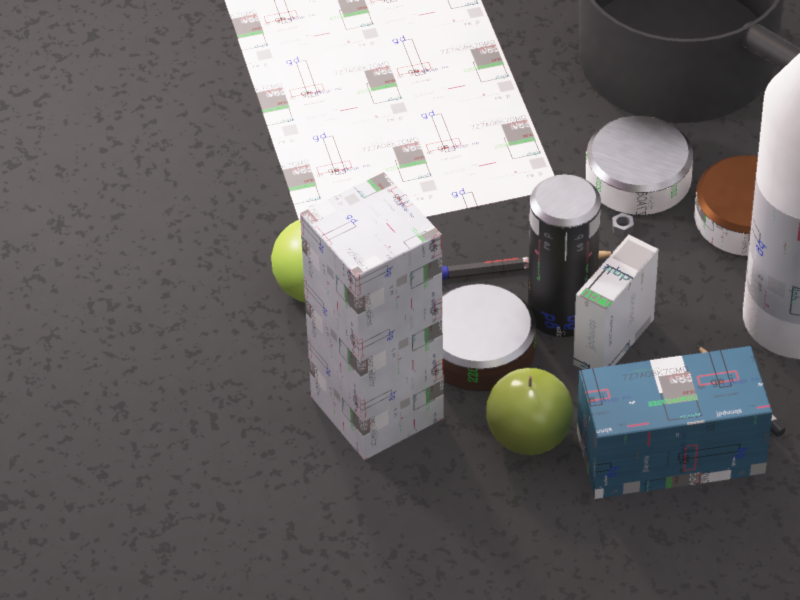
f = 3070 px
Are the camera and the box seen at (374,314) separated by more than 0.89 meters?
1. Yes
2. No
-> 1.
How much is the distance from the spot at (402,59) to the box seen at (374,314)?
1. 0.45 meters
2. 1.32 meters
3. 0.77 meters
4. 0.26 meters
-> 1.
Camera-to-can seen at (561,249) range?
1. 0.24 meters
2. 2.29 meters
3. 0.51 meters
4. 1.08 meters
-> 2.
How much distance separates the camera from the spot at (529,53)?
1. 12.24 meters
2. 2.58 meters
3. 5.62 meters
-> 2.
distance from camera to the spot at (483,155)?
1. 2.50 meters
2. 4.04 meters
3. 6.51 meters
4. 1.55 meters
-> 1.
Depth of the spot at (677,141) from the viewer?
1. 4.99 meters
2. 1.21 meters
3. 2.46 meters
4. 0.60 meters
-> 3.
